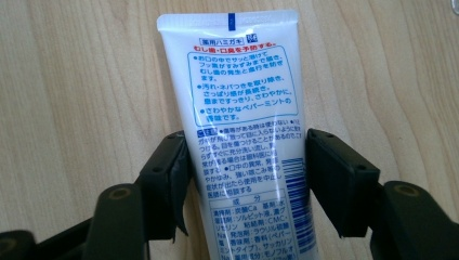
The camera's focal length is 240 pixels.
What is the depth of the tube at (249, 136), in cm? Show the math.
Actual span ≈ 4.2 cm
Edge pixels: (187, 142), (304, 131)
Span in pixels = √((304 − 187)² + (142 − 131)²) = 118 px
Depth = focal length × actual span / span in pixels = 240 × 4.2 / 118 = 8.5 cm
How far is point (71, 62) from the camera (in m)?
0.106
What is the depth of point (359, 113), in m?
0.115
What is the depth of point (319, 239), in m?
0.115
